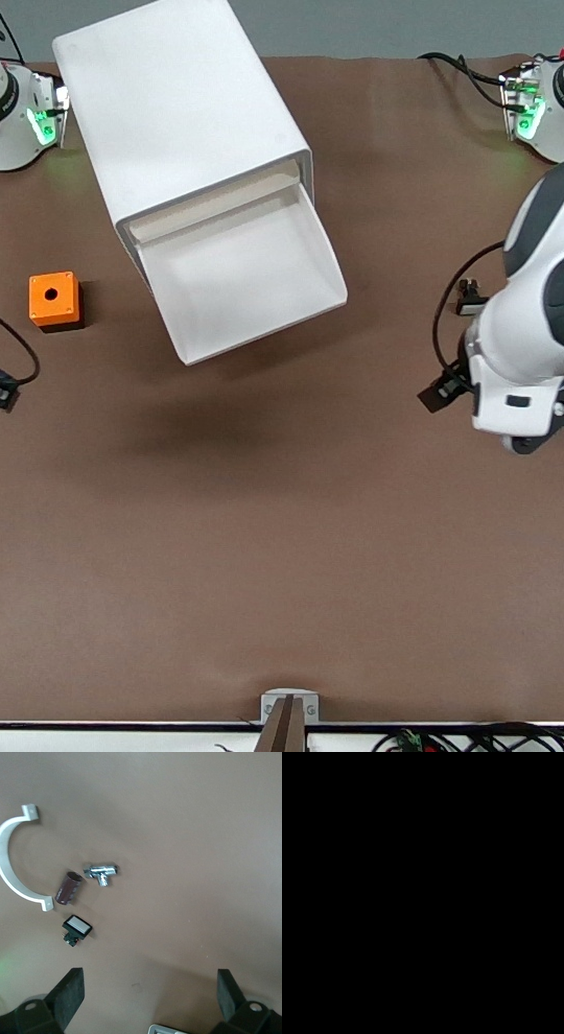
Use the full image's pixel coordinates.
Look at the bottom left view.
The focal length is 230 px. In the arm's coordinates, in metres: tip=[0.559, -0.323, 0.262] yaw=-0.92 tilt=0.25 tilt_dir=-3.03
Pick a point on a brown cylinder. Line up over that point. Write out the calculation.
Brown cylinder: pixel (69, 887)
Spot straight below the gripper: (178, 885)
Error right in the picture ≈ -0.200 m
Error up in the picture ≈ -0.002 m
Picture right, in the arm's axes = (cos(yaw), sin(yaw)) = (cos(-0.92), sin(-0.92)) = (0.606, -0.796)
Picture up, in the arm's axes = (-sin(yaw), cos(yaw)) = (0.796, 0.606)
Move = error right · picture right + error up · picture up = -0.200 · (0.606, -0.796) + (-0.002) · (0.796, 0.606) = (-0.123, 0.158) m
Goal = tip + move = (0.559, -0.323) + (-0.123, 0.158) = (0.436, -0.165) m
Distance to move = √((-0.123)² + 0.158²) = 0.200 m
Lined up before the move (within 0.02 m)? 0.200 ≥ 0.02, so no
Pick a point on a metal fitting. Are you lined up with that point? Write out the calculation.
Metal fitting: pixel (103, 873)
Spot straight below the gripper: (178, 885)
Error right in the picture ≈ -0.133 m
Error up in the picture ≈ 0.026 m
Picture right, in the arm's axes = (cos(yaw), sin(yaw)) = (cos(-0.92), sin(-0.92)) = (0.606, -0.796)
Picture up, in the arm's axes = (-sin(yaw), cos(yaw)) = (0.796, 0.606)
Move = error right · picture right + error up · picture up = -0.133 · (0.606, -0.796) + 0.026 · (0.796, 0.606) = (-0.060, 0.122) m
Goal = tip + move = (0.559, -0.323) + (-0.060, 0.122) = (0.499, -0.201) m
Distance to move = √((-0.060)² + 0.122²) = 0.136 m
Lined up (within 0.02 m)? 0.136 ≥ 0.02, so no
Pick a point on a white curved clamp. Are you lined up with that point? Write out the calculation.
White curved clamp: pixel (7, 865)
Spot straight below the gripper: (178, 885)
Error right in the picture ≈ -0.337 m
Error up in the picture ≈ 0.036 m
Picture right, in the arm's axes = (cos(yaw), sin(yaw)) = (cos(-0.92), sin(-0.92)) = (0.606, -0.796)
Picture up, in the arm's axes = (-sin(yaw), cos(yaw)) = (0.796, 0.606)
Move = error right · picture right + error up · picture up = -0.337 · (0.606, -0.796) + 0.036 · (0.796, 0.606) = (-0.176, 0.290) m
Goal = tip + move = (0.559, -0.323) + (-0.176, 0.290) = (0.383, -0.033) m
Distance to move = √((-0.176)² + 0.290²) = 0.339 m
Lined up (within 0.02 m)? 0.339 ≥ 0.02, so no
